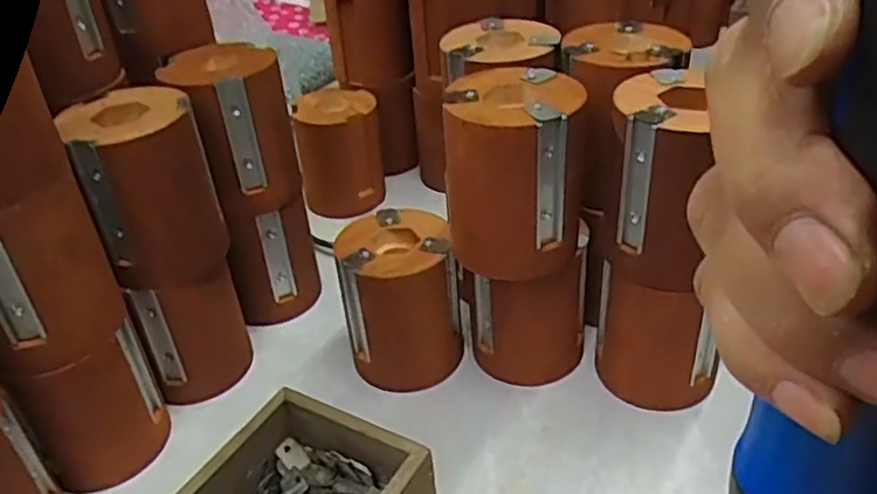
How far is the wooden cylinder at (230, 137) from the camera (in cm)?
50.0
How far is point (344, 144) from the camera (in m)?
0.649
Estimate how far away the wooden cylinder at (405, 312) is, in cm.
48.7
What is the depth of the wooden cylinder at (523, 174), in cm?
41.8
